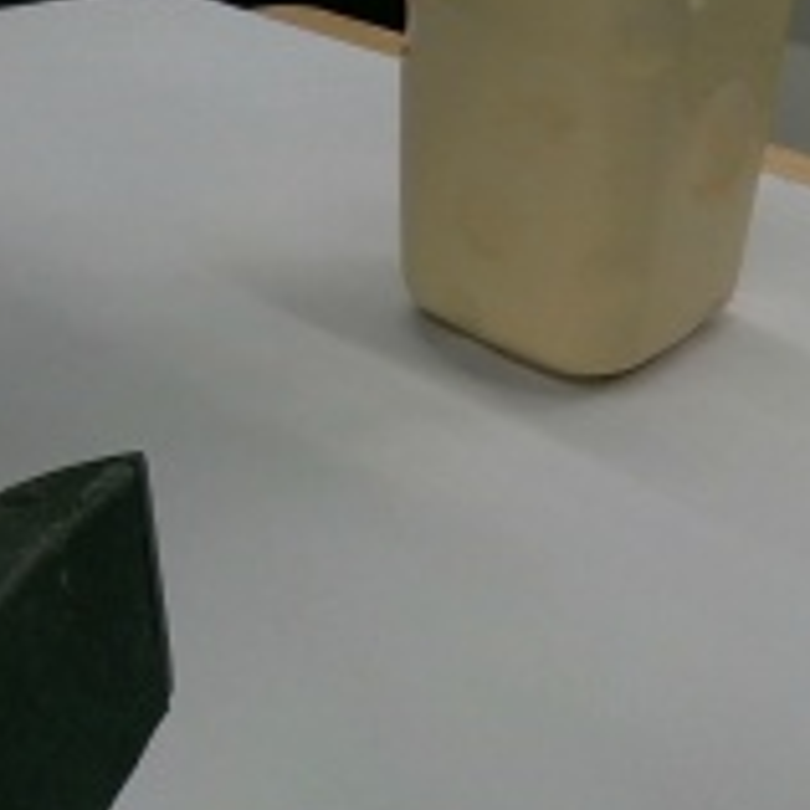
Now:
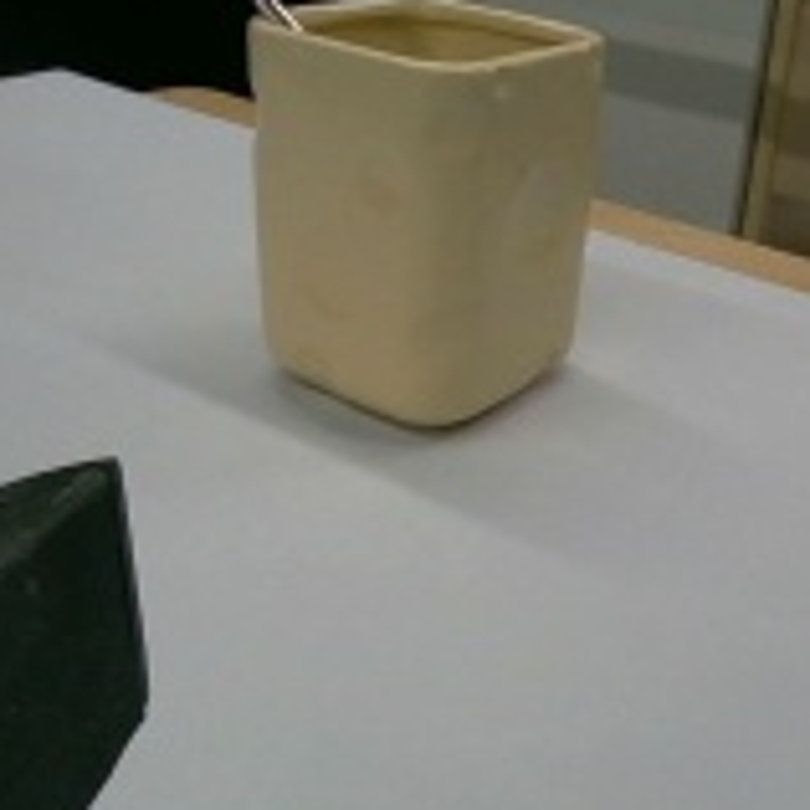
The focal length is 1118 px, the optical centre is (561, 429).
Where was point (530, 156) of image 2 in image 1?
[717, 76]
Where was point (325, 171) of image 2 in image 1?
[487, 89]
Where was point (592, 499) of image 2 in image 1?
[770, 465]
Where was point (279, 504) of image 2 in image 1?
[429, 460]
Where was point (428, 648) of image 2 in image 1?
[608, 632]
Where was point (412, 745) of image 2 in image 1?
[603, 747]
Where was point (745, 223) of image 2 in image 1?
out of view
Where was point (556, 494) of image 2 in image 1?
[729, 458]
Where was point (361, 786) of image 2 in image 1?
[550, 794]
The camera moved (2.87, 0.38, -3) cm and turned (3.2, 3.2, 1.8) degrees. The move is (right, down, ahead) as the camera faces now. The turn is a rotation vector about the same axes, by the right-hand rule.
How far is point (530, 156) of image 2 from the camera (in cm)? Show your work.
Match in image 1: (717, 76)
Lens distortion: small
With the camera's turn undone = (717, 76) rotated by (-3.2, -3.2, -1.8) degrees = (642, 142)
Parallax in x = 642 - 530 = 112 px
Pixels from centre = 642 - 561 = 81 px
Depth = (focal length * move right - pixels from centre * move ahead) / parallax = (1118 * 2.87 - 81 * (-3)) / 112 = (3208.66 - (-243)) / 112 = 3451.66 / 112 = 30.8 cm
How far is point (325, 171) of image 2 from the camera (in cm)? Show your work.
Match in image 1: (487, 89)
Lens distortion: small
With the camera's turn undone = (487, 89) rotated by (-3.2, -3.2, -1.8) degrees = (416, 158)
Parallax in x = 416 - 325 = 91 px
Pixels from centre = 416 - 561 = -145 px
Depth = (focal length * move right - pixels from centre * move ahead) / parallax = (1118 * 2.87 - (-145) * (-3)) / 91 = (3208.66 - 435) / 91 = 2773.66 / 91 = 30.5 cm
